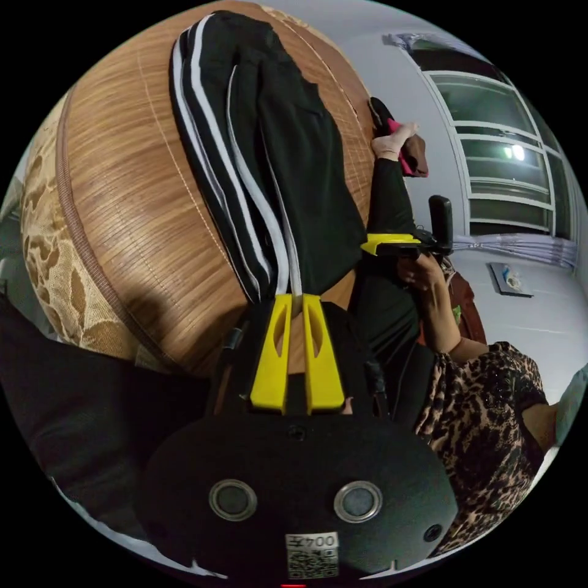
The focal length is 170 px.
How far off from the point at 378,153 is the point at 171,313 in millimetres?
844

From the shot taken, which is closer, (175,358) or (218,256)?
(175,358)

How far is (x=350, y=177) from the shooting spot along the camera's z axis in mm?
377

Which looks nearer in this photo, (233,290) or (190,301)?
(190,301)

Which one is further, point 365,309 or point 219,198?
point 365,309

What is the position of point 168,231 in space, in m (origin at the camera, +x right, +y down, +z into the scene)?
(-0.120, -0.065, 0.129)

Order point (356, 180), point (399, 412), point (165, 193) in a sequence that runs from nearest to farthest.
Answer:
1. point (165, 193)
2. point (399, 412)
3. point (356, 180)

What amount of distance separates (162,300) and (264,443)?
15.1 cm

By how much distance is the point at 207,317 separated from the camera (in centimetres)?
16.9

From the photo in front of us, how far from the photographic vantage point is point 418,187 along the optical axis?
55.21 inches

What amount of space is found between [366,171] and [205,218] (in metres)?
0.569

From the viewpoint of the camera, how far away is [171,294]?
0.452ft

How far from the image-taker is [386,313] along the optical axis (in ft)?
1.275

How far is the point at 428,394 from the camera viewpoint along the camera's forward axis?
218 mm

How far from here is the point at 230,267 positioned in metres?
0.184

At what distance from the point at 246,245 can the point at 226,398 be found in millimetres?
151

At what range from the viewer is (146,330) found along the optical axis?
0.120 meters

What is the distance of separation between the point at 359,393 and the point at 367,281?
0.398m

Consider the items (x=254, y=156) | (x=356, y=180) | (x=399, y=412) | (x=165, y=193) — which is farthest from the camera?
(x=356, y=180)

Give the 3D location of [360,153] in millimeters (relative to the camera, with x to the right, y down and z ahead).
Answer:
(212, -482, 423)

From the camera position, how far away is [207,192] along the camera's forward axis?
0.470 ft

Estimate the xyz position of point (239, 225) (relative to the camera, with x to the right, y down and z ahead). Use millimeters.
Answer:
(-59, -77, 163)

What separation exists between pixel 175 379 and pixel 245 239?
0.542 feet
